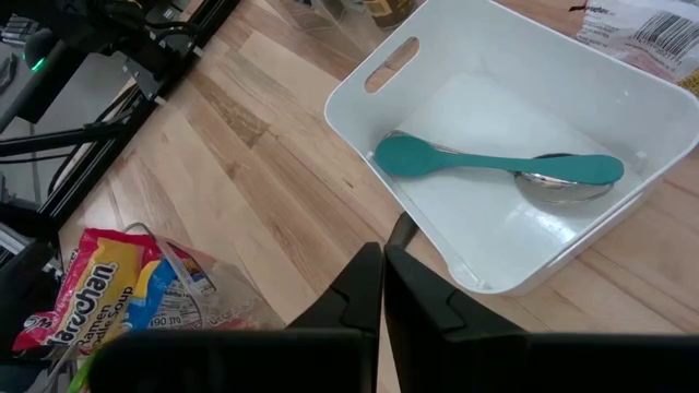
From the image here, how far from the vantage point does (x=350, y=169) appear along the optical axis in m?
0.351

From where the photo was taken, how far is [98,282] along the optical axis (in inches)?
10.24

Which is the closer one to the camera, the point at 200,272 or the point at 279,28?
the point at 200,272

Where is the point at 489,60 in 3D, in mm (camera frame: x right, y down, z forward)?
(117, -116, 295)

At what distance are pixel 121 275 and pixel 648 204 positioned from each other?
0.368 meters

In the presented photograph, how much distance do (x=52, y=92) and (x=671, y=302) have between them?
124.2cm

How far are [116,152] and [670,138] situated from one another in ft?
2.416

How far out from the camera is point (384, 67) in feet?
1.246

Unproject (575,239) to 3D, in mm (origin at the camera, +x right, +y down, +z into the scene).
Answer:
(108, 19, 168)

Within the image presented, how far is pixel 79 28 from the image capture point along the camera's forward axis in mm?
489

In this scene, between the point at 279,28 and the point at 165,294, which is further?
the point at 279,28

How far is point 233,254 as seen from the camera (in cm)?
39.0

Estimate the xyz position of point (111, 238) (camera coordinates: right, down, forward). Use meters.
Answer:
(-0.178, 0.029, 0.264)

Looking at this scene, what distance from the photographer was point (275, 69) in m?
0.479

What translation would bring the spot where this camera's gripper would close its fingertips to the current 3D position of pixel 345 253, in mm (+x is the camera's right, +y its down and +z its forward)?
(-14, 30, 209)

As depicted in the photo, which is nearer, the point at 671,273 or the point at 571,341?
the point at 571,341

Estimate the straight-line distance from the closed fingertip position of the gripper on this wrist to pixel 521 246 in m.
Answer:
0.178

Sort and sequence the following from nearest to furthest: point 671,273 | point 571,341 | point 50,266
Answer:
point 571,341, point 671,273, point 50,266

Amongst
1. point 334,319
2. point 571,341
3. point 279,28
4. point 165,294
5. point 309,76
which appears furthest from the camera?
point 279,28

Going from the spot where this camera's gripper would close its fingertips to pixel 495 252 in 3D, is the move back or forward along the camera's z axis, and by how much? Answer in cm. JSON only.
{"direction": "forward", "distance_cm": 14.6}

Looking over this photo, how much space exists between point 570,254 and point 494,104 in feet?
0.474

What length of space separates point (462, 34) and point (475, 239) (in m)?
0.164

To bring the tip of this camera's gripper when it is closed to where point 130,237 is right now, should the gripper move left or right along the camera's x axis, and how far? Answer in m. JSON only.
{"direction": "left", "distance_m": 0.182}

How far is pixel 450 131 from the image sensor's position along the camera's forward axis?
30.9cm

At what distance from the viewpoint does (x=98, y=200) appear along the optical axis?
0.605 m

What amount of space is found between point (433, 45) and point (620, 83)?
0.466 ft

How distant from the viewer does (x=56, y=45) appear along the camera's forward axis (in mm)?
873
